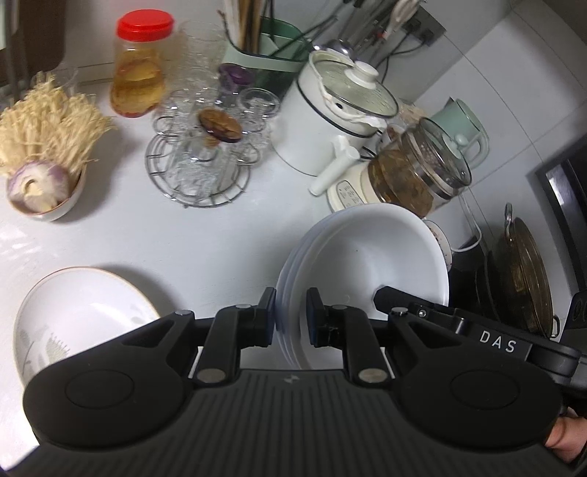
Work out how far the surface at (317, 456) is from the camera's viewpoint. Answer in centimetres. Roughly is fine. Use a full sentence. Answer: The depth of the surface at (317, 456) is 4 cm.
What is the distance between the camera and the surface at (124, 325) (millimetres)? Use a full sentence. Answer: In camera coordinates, the surface at (124, 325) has a depth of 252 mm.
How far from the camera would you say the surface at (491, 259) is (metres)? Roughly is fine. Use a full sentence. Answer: Looking through the camera, the surface at (491, 259) is about 0.55 m away.
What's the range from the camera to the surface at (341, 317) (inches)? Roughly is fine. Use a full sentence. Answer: The camera is separated from the surface at (341, 317) by 4 in.
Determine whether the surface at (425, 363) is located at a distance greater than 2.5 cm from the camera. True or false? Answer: true
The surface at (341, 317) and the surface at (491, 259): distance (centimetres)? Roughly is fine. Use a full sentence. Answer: Between the surface at (341, 317) and the surface at (491, 259), the distance is 65 cm.
